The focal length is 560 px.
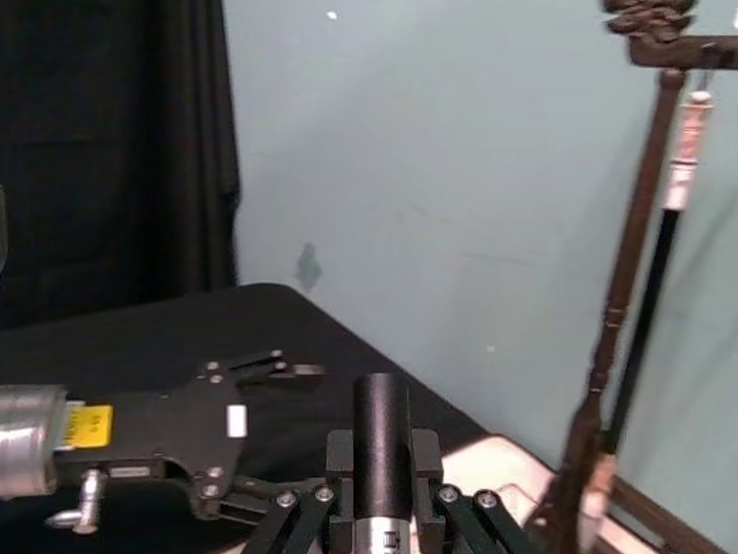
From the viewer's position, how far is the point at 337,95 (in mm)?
644

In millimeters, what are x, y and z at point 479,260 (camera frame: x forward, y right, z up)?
(511, 101, 15)

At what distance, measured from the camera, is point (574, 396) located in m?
0.451

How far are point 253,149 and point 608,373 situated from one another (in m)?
0.665

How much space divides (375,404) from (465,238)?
14.66 inches

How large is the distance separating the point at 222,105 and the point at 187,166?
109 mm

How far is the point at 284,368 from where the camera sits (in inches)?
13.64

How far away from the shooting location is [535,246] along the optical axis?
460mm

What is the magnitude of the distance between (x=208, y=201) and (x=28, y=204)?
0.833 feet

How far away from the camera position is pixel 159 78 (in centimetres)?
83.9

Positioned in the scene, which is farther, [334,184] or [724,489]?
[334,184]

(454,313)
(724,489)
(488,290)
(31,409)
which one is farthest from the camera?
(454,313)

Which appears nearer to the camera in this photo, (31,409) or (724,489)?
(31,409)

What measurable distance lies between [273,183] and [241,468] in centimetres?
45.8

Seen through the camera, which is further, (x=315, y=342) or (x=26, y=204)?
(x=26, y=204)

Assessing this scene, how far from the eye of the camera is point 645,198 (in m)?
0.271

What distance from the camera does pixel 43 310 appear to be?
2.743ft

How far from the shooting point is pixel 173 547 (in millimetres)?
382

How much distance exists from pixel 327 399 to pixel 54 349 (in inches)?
12.55

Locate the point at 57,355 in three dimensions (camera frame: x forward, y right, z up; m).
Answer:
(0.604, -0.345, -0.087)

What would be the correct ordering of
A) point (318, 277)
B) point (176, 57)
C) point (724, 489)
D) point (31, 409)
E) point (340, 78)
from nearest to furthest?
point (31, 409) < point (724, 489) < point (340, 78) < point (318, 277) < point (176, 57)

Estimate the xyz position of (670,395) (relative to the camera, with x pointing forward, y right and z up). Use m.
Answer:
(0.387, 0.208, -0.081)

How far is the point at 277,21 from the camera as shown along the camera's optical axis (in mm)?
721
